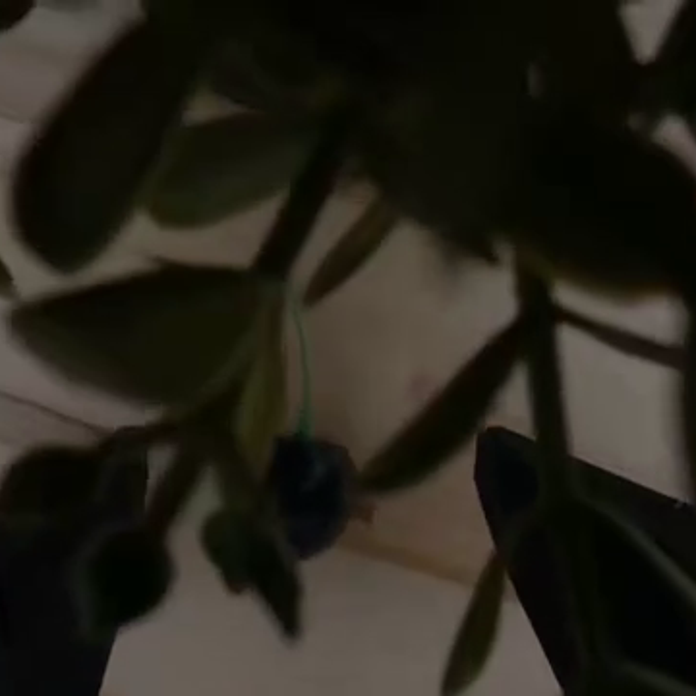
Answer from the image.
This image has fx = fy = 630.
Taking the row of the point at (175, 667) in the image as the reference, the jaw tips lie above it.
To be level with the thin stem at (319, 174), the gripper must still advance 4.2cm.
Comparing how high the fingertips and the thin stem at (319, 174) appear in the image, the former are lower.
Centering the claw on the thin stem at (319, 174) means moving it 0.3cm to the right and 4.6cm up.
